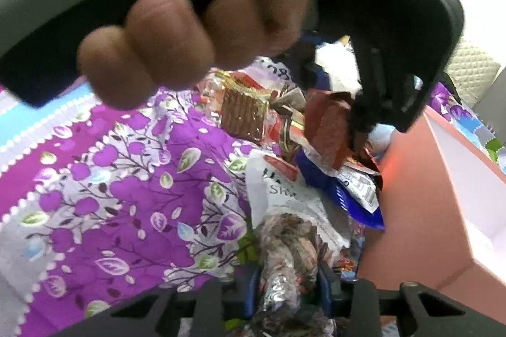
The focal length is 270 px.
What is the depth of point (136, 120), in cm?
24.1
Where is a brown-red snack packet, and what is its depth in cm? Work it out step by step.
Location: (327, 114)
Edge pixels: (304, 130), (349, 129)
Size in the image = √((349 − 304)² + (130 − 129)²) = 45 px
True size ≈ 3.2 cm
Depth = focal length × true size ÷ size in the image = 270 × 3.2 ÷ 45 = 19.2 cm
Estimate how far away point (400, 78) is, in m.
0.110
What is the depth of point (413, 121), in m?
0.132
